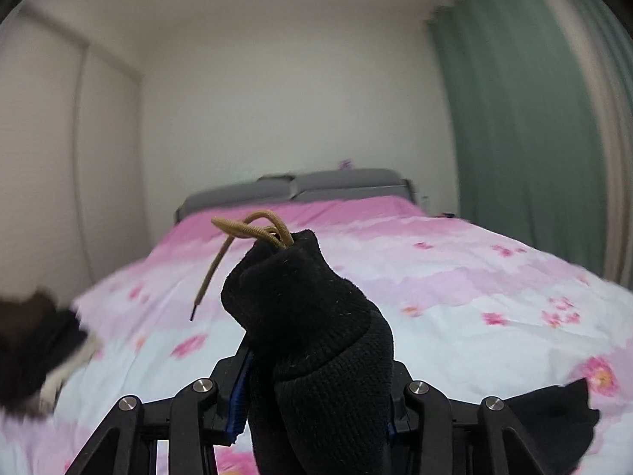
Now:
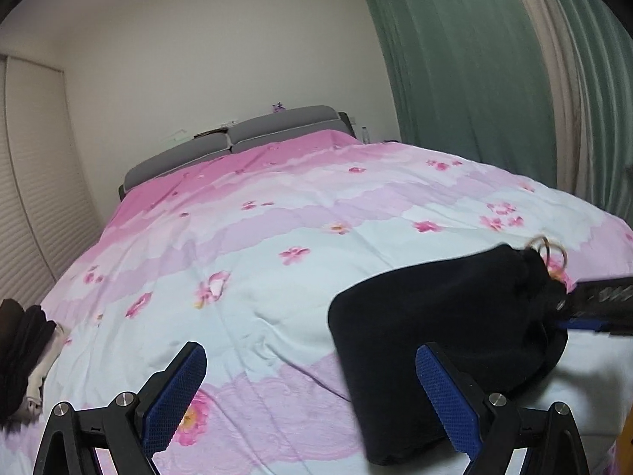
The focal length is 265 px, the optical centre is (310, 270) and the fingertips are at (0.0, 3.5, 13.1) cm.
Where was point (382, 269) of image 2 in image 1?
[450, 360]
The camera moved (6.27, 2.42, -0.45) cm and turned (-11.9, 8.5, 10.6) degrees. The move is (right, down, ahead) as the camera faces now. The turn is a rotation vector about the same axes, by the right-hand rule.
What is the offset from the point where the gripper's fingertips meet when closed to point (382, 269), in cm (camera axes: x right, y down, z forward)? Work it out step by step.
In image 1: (450, 360)
Lens distortion: too large to triangulate
Estimated depth ≈ 36.5 cm
Right of the camera ≈ 10.2 cm
Down from the camera ≈ 0.0 cm
Offset = (right, down, depth) − fingertips = (10.2, 0.0, 36.5) − (0.0, 3.5, 13.1) = (10.2, -3.5, 23.4) cm
Would closing now pinch that exact spot? no
